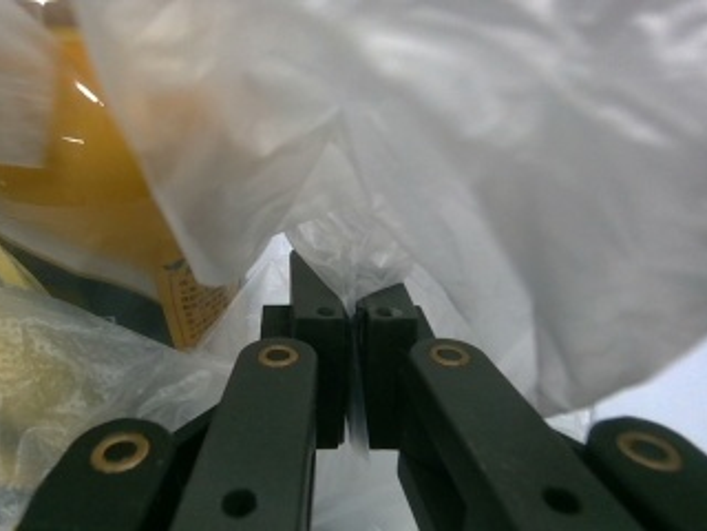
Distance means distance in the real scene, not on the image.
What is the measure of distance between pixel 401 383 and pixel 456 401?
0.050 feet

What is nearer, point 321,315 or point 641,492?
point 641,492

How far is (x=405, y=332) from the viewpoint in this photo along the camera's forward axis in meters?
0.083

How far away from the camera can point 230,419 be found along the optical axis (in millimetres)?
58

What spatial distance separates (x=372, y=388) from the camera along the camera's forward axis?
3.25 inches

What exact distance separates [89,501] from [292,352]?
34mm

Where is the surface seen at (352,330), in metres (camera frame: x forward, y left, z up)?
(0.089, 0.000, -0.012)

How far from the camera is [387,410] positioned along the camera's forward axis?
0.083 m

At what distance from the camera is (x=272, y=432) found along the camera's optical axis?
0.057m

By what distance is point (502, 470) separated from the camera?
54mm

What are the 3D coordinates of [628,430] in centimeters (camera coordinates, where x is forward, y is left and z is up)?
(6.3, -3.4, -2.0)

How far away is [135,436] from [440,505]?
4.3 cm

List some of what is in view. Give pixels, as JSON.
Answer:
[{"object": "yellow bottle", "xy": [78, 167]}]

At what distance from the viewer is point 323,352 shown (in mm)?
83

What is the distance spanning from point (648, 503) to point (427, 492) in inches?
1.13

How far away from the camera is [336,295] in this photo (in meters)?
0.091
